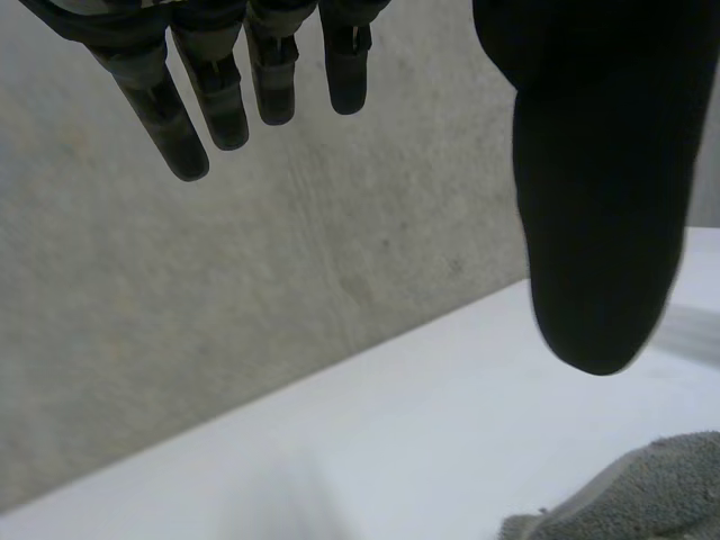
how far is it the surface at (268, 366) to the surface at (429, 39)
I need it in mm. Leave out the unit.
543
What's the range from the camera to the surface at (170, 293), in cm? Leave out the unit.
57.8
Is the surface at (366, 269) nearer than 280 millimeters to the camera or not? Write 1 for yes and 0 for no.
0
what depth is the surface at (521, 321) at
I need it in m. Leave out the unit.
0.633
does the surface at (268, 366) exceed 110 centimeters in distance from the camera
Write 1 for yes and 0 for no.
0
